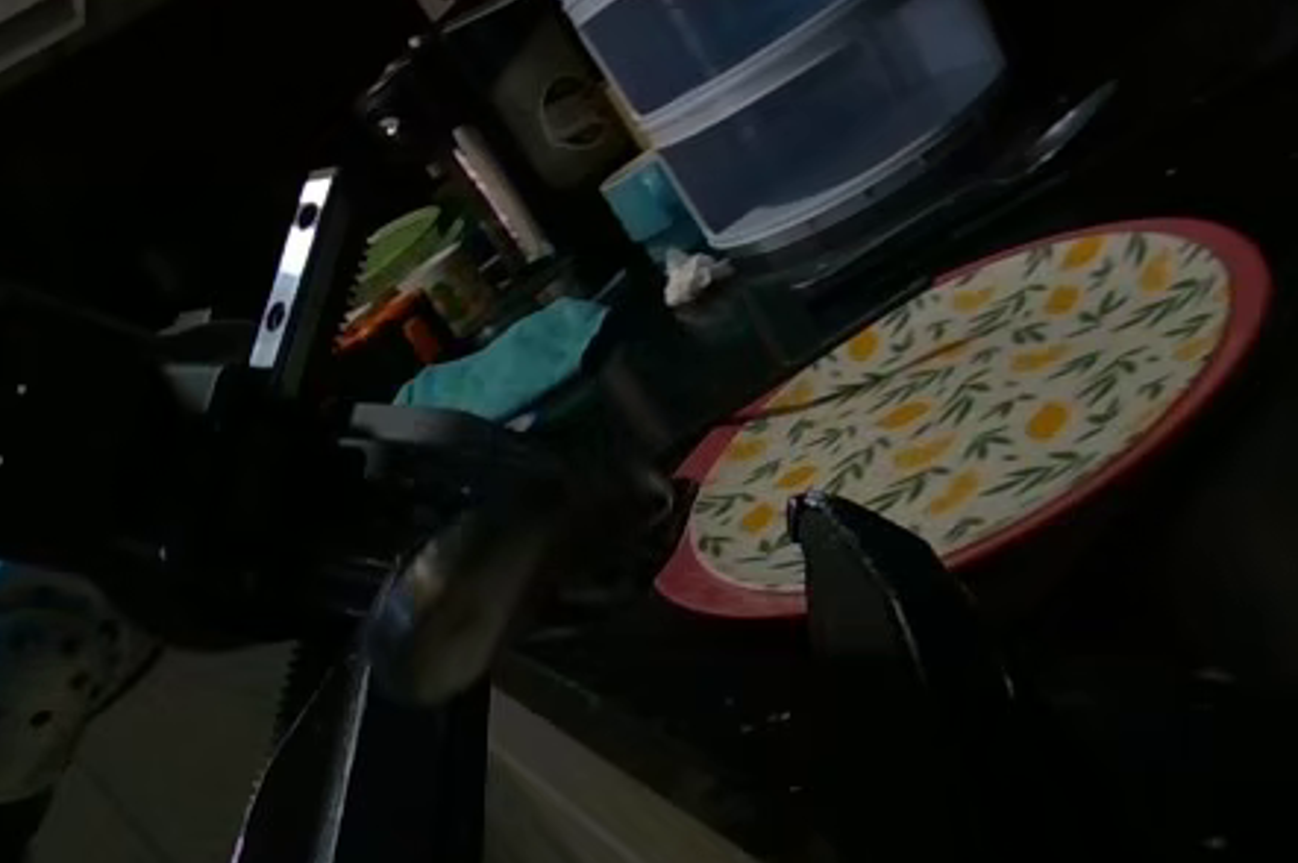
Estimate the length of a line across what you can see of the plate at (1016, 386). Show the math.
Physical size ≈ 19.9 cm
Endpoints: (679, 603), (1242, 241)
Size in the image = sqrt((1242 - 679)^2 + (603 - 241)^2) = 669 px
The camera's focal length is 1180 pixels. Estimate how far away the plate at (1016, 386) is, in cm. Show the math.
Depth = focal length * physical size / size in the image = 1180 * 19.9 / 669 = 35.1 cm
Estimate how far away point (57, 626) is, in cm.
26.5
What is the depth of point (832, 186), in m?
0.719
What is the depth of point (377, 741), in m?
0.074
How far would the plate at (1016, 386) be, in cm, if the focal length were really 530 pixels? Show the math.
Depth = focal length * physical size / size in the image = 530 * 19.9 / 669 = 15.8 cm
